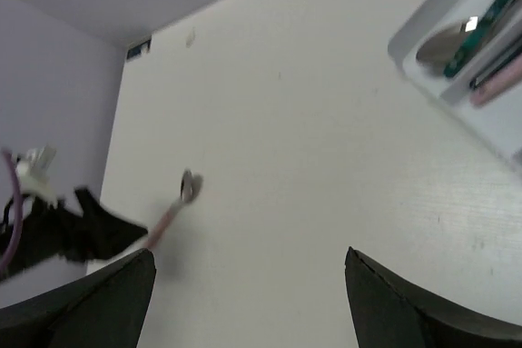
1. Which way to the white tray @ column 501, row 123 from the tool tip, left or right?
right
2. Can you tell how far the white tray is from the camera? In millimetres, please. A rough figure will do.
295
